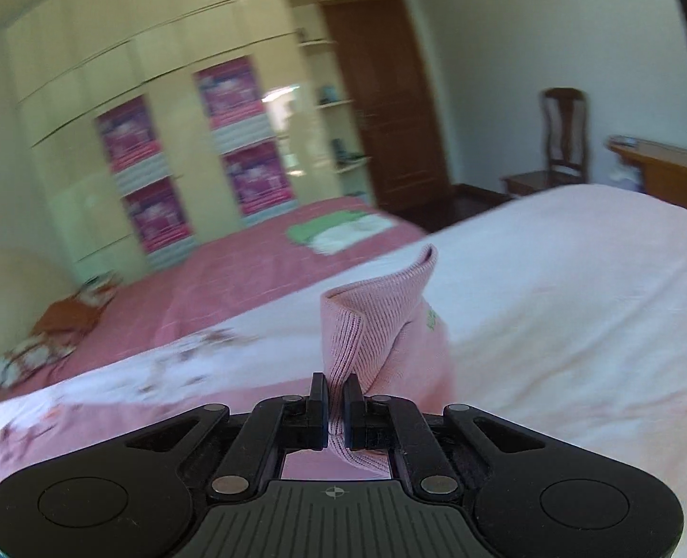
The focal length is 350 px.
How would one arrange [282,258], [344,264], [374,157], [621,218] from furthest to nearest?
[374,157]
[282,258]
[344,264]
[621,218]

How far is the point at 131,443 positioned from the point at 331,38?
303.0cm

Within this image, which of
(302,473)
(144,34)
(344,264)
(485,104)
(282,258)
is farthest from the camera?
(485,104)

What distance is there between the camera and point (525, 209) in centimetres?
44.7

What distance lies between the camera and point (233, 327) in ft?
1.297

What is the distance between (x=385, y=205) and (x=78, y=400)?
287.1cm

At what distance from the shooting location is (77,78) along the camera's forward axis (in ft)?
5.304

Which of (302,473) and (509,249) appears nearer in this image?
(302,473)

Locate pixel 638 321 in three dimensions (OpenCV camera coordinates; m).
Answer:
(0.241, 0.030, 0.217)

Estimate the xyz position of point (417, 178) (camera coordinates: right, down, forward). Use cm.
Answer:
(64.2, -88.2, 301.0)

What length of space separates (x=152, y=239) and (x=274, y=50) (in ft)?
5.030

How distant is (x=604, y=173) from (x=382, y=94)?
1829 mm

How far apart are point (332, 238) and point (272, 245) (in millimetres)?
315

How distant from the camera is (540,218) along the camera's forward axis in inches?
16.30

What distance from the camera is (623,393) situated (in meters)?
0.172

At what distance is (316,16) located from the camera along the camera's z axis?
7.452 feet

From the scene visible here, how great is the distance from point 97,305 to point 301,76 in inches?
74.64

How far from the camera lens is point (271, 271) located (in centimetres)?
125.6

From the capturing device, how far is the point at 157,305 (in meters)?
1.420

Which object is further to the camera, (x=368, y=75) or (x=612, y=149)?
(x=368, y=75)

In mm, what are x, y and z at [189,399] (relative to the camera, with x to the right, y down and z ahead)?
(-141, 109, 294)

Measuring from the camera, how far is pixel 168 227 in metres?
2.229

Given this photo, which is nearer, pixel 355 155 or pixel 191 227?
pixel 191 227
